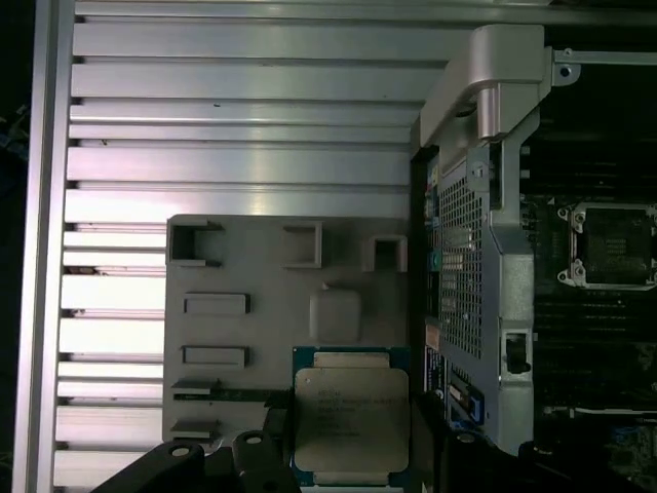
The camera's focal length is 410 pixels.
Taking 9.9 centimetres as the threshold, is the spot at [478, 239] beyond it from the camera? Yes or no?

yes

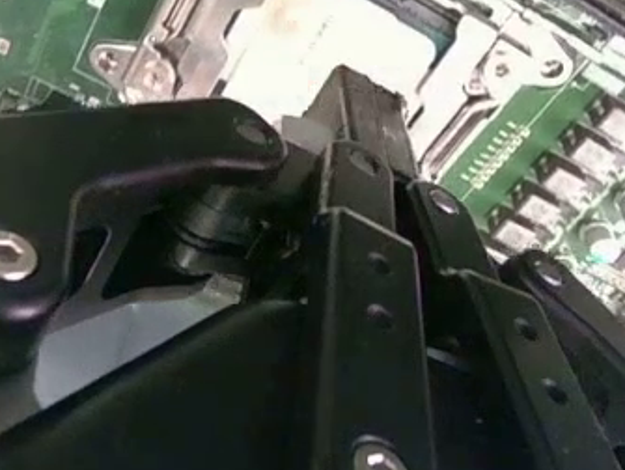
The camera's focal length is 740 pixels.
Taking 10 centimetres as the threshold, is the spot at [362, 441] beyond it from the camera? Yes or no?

no

